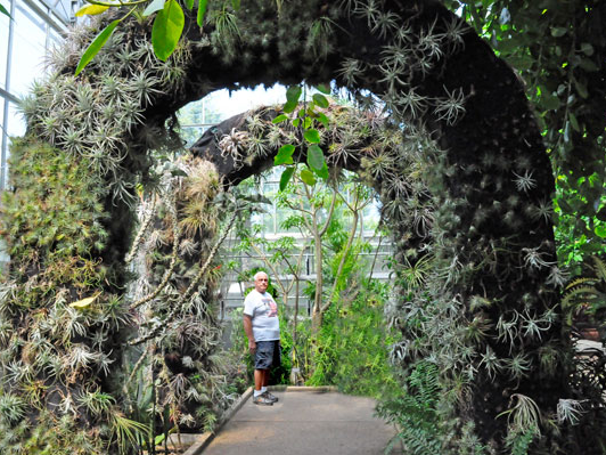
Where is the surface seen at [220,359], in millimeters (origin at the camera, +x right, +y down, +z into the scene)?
(-754, 1206, 4849)

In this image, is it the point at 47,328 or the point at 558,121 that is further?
the point at 47,328

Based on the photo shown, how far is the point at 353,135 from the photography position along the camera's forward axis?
4.63 m

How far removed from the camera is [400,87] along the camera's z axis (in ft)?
7.80

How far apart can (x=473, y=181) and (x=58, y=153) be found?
2.04 m

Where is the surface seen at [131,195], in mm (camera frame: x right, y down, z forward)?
(-902, -168, 2799)

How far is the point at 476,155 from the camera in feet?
7.45

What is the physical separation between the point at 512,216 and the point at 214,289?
327 cm

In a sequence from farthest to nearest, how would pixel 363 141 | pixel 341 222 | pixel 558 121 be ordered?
1. pixel 341 222
2. pixel 363 141
3. pixel 558 121

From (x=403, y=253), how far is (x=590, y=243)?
1.98 metres

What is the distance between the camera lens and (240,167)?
4.74m

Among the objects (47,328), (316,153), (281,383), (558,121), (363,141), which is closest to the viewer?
(316,153)

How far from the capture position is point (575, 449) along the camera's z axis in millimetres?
2106

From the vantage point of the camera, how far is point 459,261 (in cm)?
232

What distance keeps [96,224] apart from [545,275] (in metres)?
2.11

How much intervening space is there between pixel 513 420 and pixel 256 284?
421cm

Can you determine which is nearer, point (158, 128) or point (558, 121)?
point (558, 121)

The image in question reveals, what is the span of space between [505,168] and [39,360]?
2.32m

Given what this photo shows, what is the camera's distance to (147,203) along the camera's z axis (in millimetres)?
4837

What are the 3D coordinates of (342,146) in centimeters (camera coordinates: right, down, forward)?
(34, -70, 461)

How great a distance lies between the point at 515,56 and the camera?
241 cm

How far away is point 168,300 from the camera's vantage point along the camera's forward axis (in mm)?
4441
